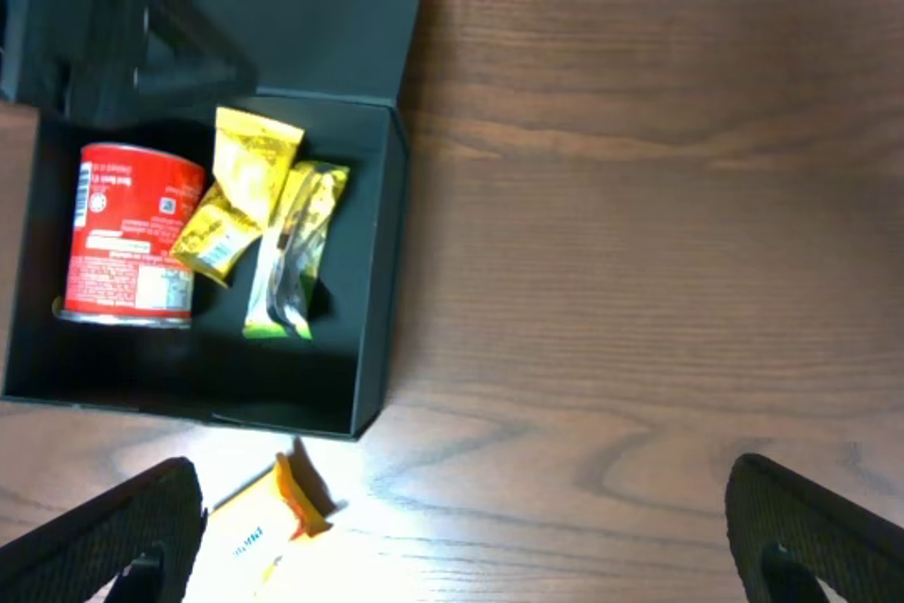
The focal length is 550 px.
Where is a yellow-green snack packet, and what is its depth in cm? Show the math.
Location: (295, 237)
Endpoints: (262, 244), (321, 258)
Apparent size = √((321 − 262)² + (258 − 244)²) = 61 px
Actual size ≈ 3.6 cm
Distance from the camera = focal length × actual size ÷ apparent size = 550 × 3.6 ÷ 61 = 32.5 cm
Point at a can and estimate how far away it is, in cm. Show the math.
Location: (138, 183)
Endpoints: (123, 324), (144, 150)
Apparent size = √((144 − 123)² + (324 − 150)²) = 175 px
Actual size ≈ 9.9 cm
Distance from the camera = focal length × actual size ÷ apparent size = 550 × 9.9 ÷ 175 = 31.1 cm
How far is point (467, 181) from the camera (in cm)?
36.7
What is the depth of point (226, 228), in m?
0.325
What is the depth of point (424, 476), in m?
0.362
